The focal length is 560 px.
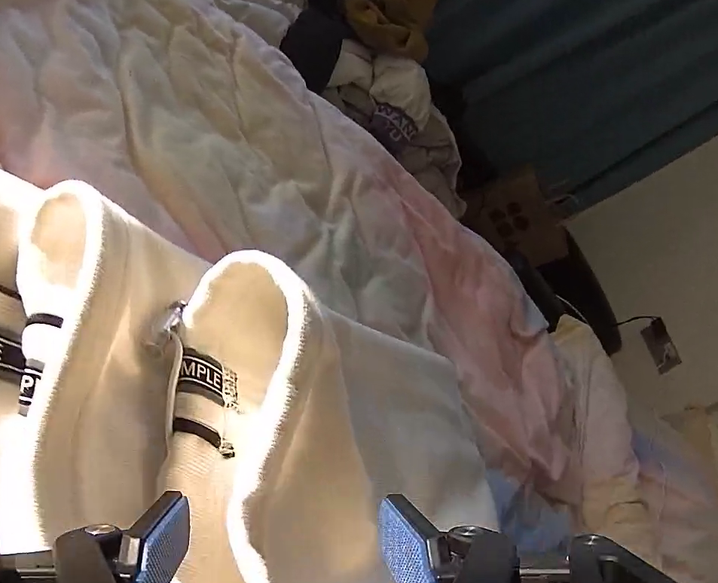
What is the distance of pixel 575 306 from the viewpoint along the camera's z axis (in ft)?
5.76

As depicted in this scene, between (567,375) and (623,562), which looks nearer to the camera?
(623,562)

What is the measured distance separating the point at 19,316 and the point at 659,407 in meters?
1.82

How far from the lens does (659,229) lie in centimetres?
188.4

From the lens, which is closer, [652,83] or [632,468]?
[632,468]

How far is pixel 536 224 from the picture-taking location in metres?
1.75

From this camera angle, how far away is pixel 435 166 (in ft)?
4.16

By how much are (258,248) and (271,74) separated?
0.21 meters

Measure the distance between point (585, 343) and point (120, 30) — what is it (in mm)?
957

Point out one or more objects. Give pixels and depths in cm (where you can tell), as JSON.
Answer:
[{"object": "quilted bedspread", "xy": [160, 73], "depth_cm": 35.6}, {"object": "cream ribbed zip-up jacket", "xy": [145, 434]}]

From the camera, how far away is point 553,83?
169.8 cm

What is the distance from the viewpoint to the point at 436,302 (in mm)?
559

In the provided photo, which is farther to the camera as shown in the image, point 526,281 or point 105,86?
point 526,281

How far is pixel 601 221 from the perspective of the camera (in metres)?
2.07

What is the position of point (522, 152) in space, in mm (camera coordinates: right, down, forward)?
(580, -498, 1896)

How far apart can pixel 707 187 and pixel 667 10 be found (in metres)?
0.68

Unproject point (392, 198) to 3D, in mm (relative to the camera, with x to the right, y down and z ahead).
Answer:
(33, -92, 551)

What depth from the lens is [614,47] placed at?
1.61 metres
